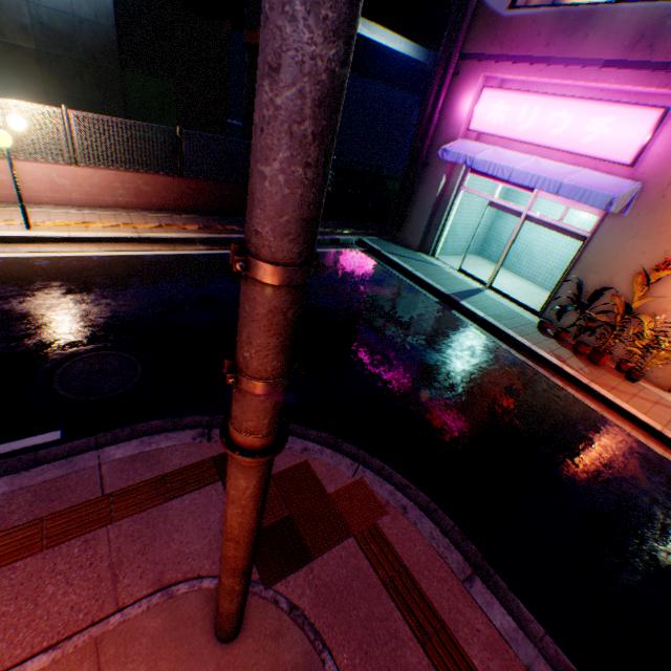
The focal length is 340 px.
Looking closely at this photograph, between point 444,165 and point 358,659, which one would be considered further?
point 444,165

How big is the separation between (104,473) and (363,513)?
2770 mm

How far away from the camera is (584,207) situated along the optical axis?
27.9 ft

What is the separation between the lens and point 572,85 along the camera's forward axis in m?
8.20

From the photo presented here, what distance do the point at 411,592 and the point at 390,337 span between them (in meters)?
4.92

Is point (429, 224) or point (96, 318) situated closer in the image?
point (96, 318)

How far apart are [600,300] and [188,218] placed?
454 inches

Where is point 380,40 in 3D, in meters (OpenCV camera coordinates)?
(2.85, -18.87, 21.45)

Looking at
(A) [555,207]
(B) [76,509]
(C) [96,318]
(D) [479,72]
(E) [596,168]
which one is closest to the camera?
(B) [76,509]

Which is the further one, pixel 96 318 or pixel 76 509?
pixel 96 318

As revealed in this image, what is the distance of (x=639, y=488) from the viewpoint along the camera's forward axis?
5297 mm

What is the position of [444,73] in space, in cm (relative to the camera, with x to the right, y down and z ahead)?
(334, -805, 1033)

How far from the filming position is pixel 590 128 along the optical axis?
788cm

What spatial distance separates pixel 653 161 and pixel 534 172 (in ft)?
7.50

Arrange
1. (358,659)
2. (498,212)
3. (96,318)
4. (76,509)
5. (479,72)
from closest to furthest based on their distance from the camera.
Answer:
(358,659) < (76,509) < (96,318) < (479,72) < (498,212)

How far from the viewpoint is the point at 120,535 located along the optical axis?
3057 mm

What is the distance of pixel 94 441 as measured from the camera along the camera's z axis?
3941 mm

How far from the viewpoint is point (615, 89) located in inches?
299

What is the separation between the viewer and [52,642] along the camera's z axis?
2.43 meters

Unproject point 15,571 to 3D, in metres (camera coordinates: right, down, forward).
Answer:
(-2.57, 1.90, 2.69)

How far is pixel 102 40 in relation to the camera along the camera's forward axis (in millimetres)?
14977

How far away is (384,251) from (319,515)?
31.9 feet

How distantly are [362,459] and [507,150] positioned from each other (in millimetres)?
10041
